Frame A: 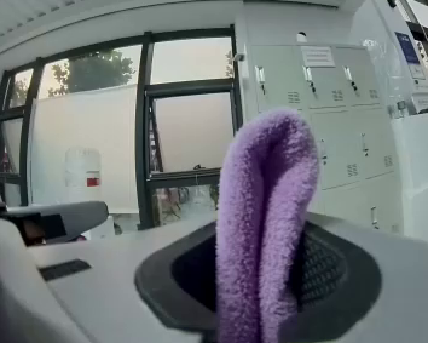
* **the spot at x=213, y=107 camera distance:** 1.7 m
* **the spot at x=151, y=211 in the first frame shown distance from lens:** 1.8 m
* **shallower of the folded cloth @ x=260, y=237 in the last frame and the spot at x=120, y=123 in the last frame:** the folded cloth @ x=260, y=237 in the last frame
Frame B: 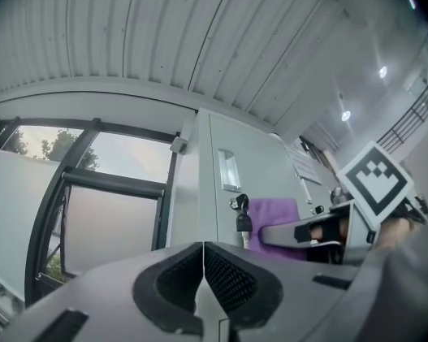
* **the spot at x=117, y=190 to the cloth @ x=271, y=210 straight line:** 1.0 m
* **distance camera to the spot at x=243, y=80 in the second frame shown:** 1.2 m
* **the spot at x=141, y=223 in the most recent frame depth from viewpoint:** 0.8 m
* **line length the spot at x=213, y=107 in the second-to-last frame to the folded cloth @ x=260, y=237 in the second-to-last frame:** 1.8 m
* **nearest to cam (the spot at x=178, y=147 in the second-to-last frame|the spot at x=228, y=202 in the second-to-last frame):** the spot at x=228, y=202 in the second-to-last frame
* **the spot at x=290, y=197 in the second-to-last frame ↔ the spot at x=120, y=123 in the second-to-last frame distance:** 2.0 m
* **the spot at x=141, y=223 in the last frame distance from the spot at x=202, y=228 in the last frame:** 0.9 m
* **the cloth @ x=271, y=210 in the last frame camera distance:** 0.2 m
